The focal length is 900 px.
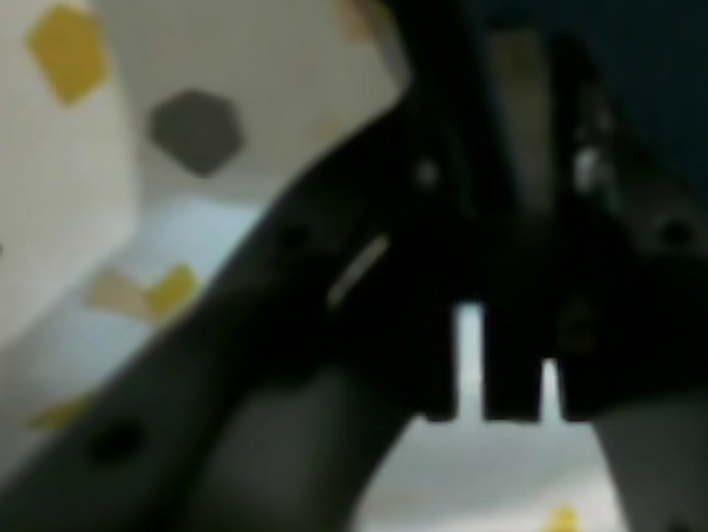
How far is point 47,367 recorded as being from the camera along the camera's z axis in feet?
0.518

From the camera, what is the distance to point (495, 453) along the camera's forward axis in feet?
0.551

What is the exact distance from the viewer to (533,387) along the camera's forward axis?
0.326 feet

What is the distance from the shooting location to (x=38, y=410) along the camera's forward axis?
15.8 centimetres

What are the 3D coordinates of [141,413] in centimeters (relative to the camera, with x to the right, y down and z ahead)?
(-1.5, 1.1, 7.2)

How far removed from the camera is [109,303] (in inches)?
6.22

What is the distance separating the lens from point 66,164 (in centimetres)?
15.3

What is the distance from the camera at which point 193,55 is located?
0.499 ft

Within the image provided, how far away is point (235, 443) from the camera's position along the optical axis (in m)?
0.071

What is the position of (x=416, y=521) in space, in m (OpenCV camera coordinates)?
(0.012, 0.045, 0.166)

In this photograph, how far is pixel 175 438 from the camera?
6.9 cm

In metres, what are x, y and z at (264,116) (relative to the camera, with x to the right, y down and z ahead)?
(-0.015, -0.026, 0.156)
